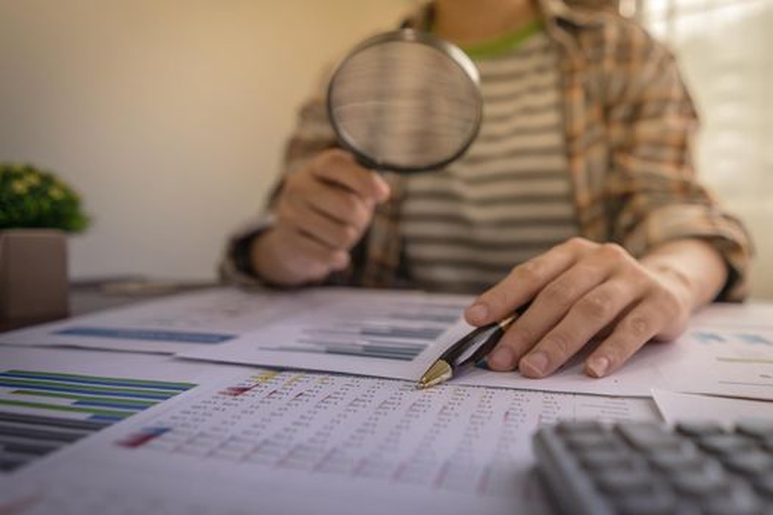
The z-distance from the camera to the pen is 38.1 cm.
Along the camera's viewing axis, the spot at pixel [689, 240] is 54.8 cm out.
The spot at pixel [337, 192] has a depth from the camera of 54.0 cm.
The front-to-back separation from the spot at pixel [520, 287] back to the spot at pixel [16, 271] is 10.4 cm.
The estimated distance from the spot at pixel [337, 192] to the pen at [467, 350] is 20.2 cm.
